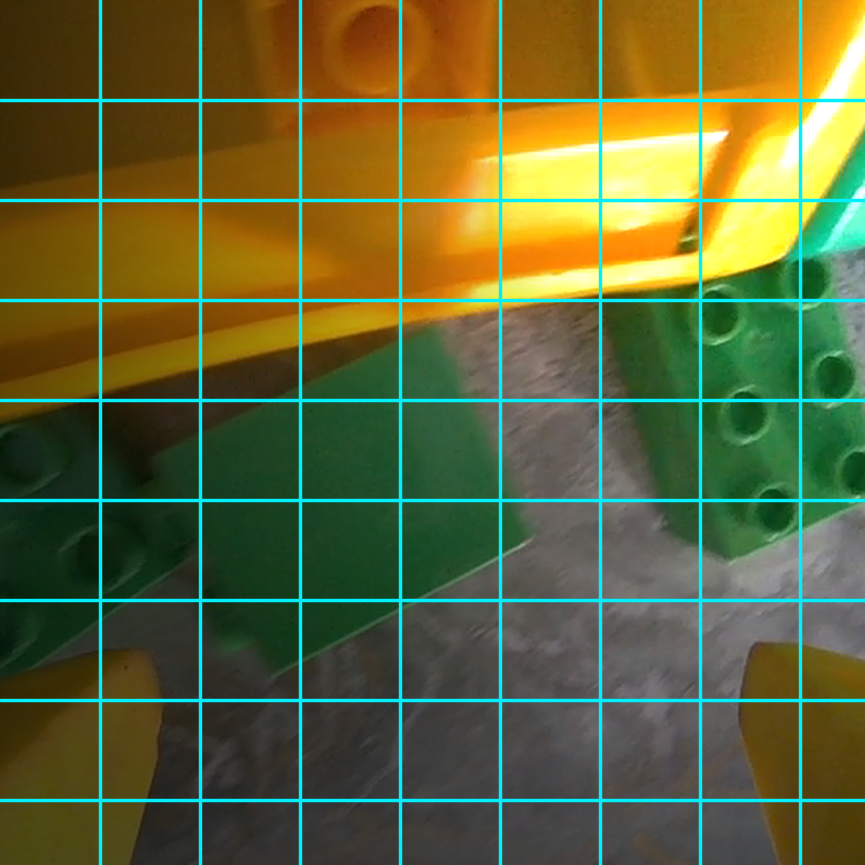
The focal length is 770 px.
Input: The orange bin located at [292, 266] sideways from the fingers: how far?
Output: Something like 0.017 m left.
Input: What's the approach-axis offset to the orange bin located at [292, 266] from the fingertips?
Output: 0.014 m more.
